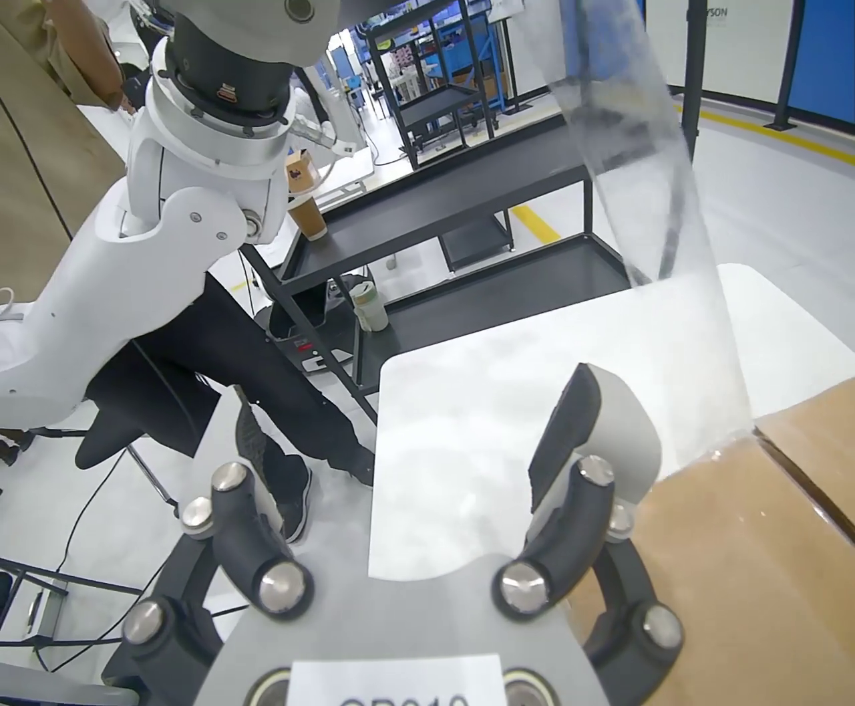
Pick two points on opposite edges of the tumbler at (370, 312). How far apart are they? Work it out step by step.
True span: about 13.8 cm
Opposite edges: (360, 282), (377, 331)
Apparent span = sqrt((377 - 360)^2 + (331 - 282)^2) = 52 px
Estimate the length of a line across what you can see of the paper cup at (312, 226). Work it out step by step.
True span: about 7.7 cm
Opposite edges: (300, 204), (319, 238)
Apparent span = sqrt((319 - 300)^2 + (238 - 204)^2) = 39 px
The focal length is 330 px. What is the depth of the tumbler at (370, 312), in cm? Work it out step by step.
Distance from the camera = focal length * true span / apparent span = 330 * 13.8 / 52 = 87.6 cm
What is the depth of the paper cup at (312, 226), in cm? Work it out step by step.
Distance from the camera = focal length * true span / apparent span = 330 * 7.7 / 39 = 65.2 cm
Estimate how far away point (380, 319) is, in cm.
88.2
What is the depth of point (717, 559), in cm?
14.1
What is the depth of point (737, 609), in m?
0.127
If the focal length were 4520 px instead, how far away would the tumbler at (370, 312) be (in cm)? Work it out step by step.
Distance from the camera = focal length * true span / apparent span = 4520 * 13.8 / 52 = 1199.5 cm
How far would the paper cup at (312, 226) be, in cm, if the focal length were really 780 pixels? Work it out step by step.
Distance from the camera = focal length * true span / apparent span = 780 * 7.7 / 39 = 154.0 cm
